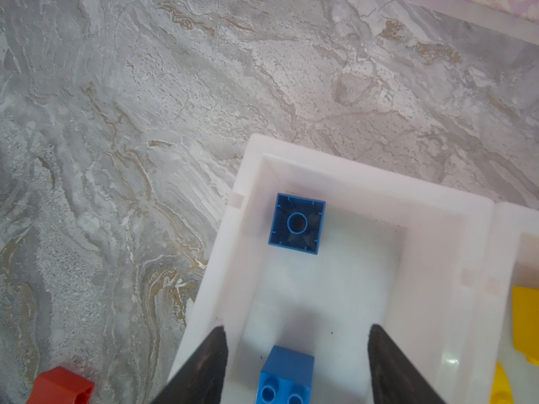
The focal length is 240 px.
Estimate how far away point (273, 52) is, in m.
0.221
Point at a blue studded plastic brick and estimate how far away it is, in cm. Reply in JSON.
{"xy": [285, 381], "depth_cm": 14.0}
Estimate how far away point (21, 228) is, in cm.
22.5
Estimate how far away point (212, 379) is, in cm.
8.0
